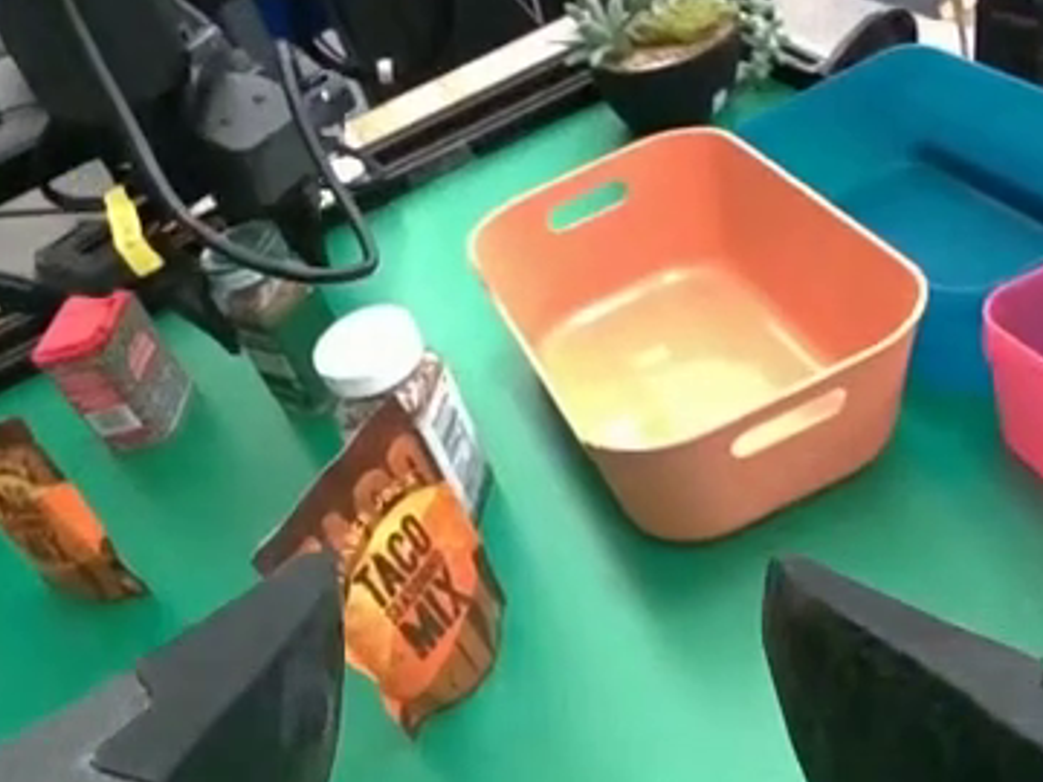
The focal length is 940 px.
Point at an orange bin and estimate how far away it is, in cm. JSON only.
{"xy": [708, 308], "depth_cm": 51.0}
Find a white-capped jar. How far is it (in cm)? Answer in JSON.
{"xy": [380, 366], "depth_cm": 38.9}
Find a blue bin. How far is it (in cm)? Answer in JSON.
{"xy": [986, 169], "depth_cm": 49.8}
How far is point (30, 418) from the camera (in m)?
0.669
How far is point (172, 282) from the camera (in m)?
0.450
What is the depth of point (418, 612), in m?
0.357
